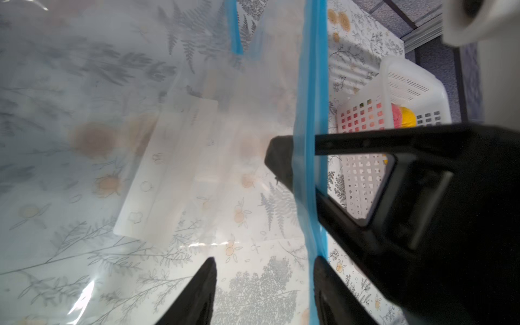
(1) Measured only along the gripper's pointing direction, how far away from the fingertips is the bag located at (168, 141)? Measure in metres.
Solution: 0.116 metres
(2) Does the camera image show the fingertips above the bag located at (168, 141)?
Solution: No
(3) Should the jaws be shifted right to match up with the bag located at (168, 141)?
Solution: No
